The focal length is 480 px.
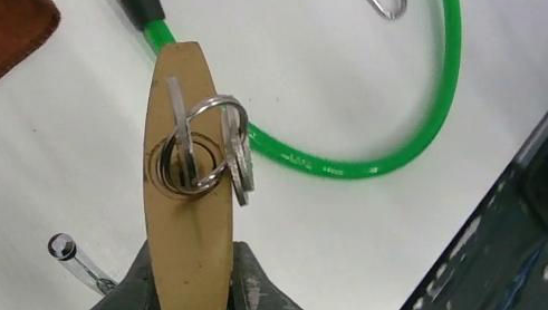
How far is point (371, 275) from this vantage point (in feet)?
1.064

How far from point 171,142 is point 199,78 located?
1.9cm

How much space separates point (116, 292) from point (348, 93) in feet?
0.915

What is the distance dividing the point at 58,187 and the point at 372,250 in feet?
0.673

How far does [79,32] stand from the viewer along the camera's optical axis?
0.257 m

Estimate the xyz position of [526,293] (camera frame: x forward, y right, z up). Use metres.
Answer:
(0.396, 0.194, -0.109)

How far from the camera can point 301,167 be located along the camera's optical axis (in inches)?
12.06

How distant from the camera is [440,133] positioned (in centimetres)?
39.2

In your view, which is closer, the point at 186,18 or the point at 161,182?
the point at 161,182

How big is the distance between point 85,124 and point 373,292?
0.211 metres

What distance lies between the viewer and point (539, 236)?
16.63 inches

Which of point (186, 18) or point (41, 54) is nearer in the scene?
point (41, 54)

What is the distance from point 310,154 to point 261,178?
0.042 m

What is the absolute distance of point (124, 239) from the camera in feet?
0.797

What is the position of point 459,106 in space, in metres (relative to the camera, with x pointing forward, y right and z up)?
(0.412, 0.145, 0.038)

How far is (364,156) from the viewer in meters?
0.345

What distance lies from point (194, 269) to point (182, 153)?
2.1cm

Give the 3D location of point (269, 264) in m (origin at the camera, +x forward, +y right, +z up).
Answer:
(0.286, -0.003, -0.065)

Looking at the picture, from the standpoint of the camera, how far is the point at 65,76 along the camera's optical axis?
246 mm

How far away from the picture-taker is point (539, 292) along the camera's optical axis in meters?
0.405

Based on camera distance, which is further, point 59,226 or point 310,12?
point 310,12

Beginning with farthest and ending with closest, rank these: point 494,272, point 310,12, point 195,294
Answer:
point 494,272 → point 310,12 → point 195,294

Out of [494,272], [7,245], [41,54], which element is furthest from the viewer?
[494,272]
